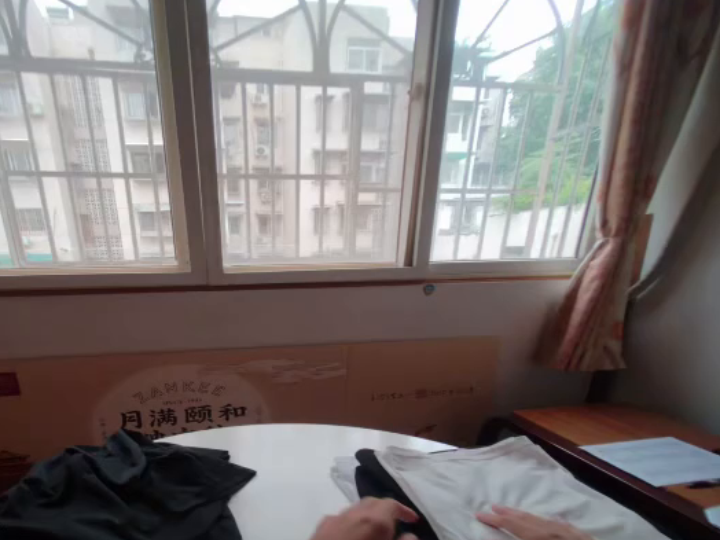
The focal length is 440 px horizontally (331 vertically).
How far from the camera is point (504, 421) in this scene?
1522mm

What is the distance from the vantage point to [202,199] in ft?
4.41

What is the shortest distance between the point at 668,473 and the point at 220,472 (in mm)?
1129

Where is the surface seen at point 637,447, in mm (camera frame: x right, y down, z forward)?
(744, 643, 1264)

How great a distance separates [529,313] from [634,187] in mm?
585

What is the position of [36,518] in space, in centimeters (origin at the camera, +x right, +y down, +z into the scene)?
(-35.2, 35.5, 35.2)

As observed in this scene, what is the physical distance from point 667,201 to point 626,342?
0.63m

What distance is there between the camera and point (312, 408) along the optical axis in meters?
1.49

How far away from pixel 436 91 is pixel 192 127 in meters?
0.74

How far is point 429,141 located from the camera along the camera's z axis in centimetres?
162.2

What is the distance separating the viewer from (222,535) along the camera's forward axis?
384 mm

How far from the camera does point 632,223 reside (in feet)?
5.80

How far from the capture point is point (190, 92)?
1.31m

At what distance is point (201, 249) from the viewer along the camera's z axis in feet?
4.39

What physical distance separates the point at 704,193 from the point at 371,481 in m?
1.72

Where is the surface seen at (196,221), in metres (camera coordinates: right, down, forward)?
(-0.489, -0.194, 1.327)

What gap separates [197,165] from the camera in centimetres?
132.8
